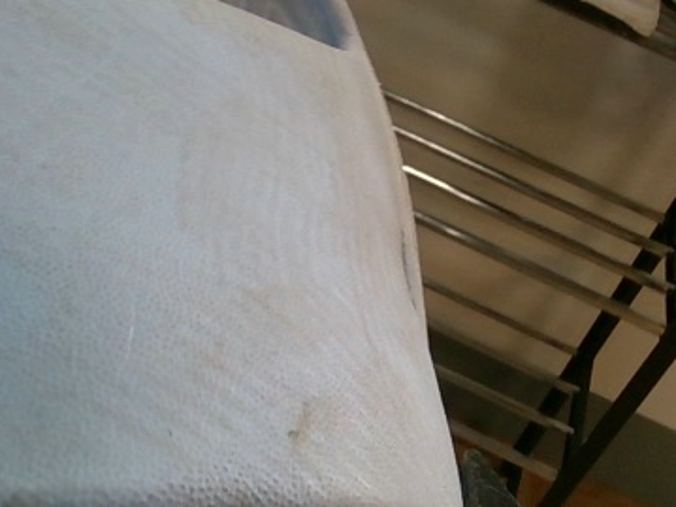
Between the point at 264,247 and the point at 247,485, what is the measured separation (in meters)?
0.02

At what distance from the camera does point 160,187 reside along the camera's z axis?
0.07m

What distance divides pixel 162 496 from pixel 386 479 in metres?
0.02

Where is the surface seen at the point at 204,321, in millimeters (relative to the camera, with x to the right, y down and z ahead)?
(-12, 6, 67)

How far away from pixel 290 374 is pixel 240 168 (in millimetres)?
24

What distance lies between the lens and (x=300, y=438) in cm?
6.6

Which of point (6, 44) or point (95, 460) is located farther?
point (6, 44)

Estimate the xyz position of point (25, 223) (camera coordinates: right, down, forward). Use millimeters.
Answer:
(-27, -2, 66)

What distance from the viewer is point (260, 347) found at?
6.8 cm

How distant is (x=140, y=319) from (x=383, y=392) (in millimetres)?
26

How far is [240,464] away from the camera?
0.06 m

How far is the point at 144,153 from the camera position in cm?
7.5

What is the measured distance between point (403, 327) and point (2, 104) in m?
0.05

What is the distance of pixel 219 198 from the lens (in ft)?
0.25

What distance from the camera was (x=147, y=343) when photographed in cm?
6.3

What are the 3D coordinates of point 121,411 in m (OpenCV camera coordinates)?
(-0.017, 0.013, 0.059)

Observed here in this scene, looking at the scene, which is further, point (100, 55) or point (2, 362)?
point (100, 55)

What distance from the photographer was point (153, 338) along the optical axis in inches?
2.51

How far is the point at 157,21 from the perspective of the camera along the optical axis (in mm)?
87
